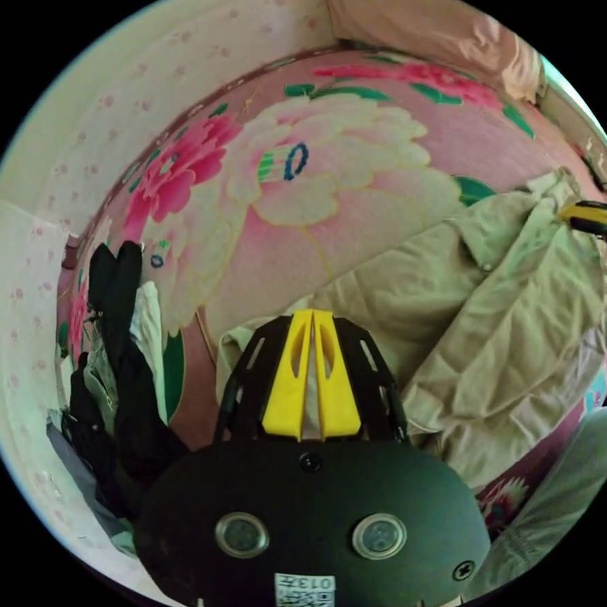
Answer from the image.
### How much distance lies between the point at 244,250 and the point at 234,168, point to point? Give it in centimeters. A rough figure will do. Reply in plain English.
Around 22 cm.

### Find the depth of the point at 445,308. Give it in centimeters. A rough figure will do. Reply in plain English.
It's 15 cm away.

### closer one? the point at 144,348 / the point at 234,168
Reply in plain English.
The point at 144,348 is nearer the lens.

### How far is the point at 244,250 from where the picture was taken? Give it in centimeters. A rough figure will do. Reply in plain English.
I'd say 26 cm.

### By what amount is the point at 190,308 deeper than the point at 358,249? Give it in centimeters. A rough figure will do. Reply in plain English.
It's 6 cm deeper.

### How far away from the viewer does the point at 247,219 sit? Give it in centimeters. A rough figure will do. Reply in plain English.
The depth is 27 cm.

